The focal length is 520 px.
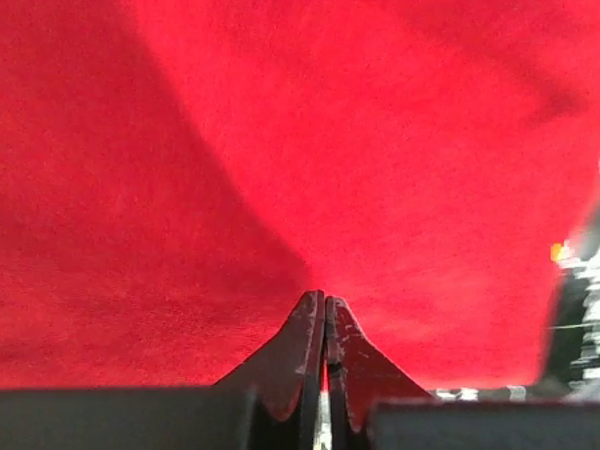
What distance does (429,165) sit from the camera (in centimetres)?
15.6

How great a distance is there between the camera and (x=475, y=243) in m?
0.171

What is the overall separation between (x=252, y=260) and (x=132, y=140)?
0.046 m

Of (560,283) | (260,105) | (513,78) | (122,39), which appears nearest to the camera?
(122,39)

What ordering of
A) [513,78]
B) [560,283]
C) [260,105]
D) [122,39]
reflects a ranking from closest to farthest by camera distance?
1. [122,39]
2. [260,105]
3. [513,78]
4. [560,283]

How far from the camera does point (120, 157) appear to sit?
0.119 metres

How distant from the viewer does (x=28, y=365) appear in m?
0.127

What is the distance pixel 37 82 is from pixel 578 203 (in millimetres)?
173

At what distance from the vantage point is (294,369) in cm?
8.9

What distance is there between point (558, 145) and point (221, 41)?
117 millimetres

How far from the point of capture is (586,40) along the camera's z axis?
156 mm

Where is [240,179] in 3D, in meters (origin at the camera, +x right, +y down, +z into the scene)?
(-0.015, -0.012, 0.137)

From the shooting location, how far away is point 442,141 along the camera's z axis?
0.508 feet

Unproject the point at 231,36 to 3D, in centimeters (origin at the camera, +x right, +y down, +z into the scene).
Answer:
(-1.5, -4.3, 11.9)

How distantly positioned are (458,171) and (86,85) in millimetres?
107

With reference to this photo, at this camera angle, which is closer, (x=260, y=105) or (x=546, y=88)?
(x=260, y=105)

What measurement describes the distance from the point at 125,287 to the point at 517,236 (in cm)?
12.8

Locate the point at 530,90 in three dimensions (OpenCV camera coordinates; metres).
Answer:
(0.071, -0.042, 0.157)

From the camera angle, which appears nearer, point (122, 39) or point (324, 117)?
point (122, 39)

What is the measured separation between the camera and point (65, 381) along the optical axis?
0.133m

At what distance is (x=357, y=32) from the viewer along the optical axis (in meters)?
0.131

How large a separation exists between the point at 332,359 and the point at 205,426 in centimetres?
6.5

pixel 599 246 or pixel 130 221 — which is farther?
pixel 599 246
